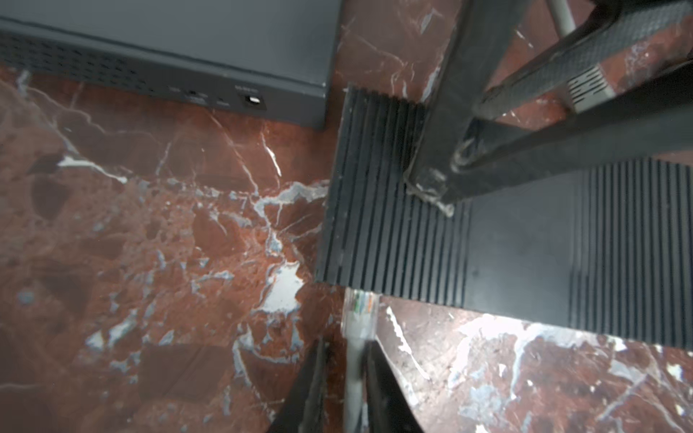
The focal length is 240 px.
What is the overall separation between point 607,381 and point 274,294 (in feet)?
0.498

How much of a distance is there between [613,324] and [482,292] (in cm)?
4.7

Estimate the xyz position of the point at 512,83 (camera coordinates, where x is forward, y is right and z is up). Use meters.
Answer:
(0.094, 0.065, 0.048)

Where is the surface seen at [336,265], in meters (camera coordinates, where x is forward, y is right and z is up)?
(0.077, -0.003, -0.015)

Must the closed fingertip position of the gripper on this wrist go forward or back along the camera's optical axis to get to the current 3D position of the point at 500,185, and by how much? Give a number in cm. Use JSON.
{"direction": "back", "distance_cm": 2.5}

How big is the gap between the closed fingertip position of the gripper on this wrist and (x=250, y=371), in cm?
3.7

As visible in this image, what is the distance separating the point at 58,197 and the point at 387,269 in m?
0.132

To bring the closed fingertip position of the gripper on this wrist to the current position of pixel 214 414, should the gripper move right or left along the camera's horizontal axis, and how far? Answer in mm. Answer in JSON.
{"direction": "left", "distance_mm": 49}

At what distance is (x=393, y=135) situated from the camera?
0.086 metres

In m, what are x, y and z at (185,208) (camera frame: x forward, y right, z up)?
(0.101, -0.067, 0.003)

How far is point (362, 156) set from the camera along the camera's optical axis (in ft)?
0.274

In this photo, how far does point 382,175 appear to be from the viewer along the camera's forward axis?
8.3 centimetres

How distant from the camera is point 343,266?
0.077m

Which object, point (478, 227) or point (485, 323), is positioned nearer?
point (478, 227)

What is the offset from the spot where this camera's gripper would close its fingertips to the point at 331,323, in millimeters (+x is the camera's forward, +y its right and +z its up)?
(7, -5, 9)

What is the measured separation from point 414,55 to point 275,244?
0.358 ft

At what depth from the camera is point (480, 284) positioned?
8.1 centimetres

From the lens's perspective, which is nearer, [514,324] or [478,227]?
[478,227]

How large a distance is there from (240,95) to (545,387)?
171mm

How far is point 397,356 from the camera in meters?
0.101

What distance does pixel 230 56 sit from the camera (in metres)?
0.085

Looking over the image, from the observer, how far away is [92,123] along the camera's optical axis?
4.04 inches

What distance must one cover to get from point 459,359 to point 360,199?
7.9cm

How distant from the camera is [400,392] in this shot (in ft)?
0.221
